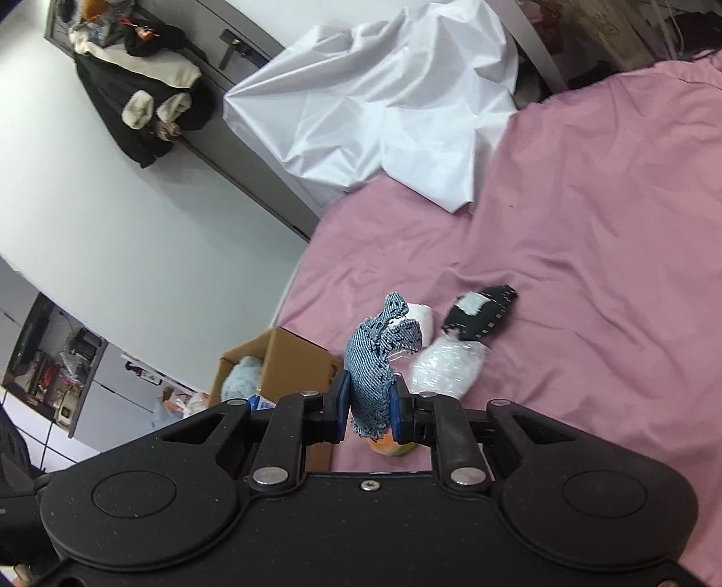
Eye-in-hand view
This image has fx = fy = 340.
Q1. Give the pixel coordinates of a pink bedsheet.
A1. 587,271

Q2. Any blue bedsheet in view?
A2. No

